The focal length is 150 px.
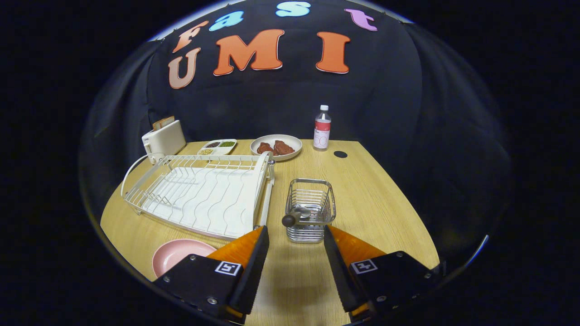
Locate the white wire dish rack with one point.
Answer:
(204, 192)

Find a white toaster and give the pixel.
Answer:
(164, 140)

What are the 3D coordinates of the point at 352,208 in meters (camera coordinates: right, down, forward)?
(0.134, 0.105, 0.315)

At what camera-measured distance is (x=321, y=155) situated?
20.45 inches

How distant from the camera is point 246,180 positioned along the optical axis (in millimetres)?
371

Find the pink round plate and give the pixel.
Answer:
(179, 254)

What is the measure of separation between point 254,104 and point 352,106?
44.5cm

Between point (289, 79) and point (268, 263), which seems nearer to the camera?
point (268, 263)

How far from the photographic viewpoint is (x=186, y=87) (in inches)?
20.41

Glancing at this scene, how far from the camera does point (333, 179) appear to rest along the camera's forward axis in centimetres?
40.6

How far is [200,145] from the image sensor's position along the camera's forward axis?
0.594 meters

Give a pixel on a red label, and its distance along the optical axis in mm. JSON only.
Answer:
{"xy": [322, 128], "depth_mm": 491}

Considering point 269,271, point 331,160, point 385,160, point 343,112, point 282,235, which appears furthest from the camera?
point 385,160

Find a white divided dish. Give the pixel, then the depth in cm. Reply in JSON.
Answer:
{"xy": [218, 146], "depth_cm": 55.4}

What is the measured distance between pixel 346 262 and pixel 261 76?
712mm

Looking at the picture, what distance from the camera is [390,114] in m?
0.579

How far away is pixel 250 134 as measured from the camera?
69.9cm

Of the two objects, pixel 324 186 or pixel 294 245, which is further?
pixel 324 186

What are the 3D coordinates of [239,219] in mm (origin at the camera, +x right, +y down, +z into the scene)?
(-113, 117, 271)

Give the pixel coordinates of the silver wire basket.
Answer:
(310, 210)

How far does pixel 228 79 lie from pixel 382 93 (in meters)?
0.723

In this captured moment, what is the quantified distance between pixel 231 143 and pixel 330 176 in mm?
433

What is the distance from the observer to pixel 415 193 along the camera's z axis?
0.639 metres
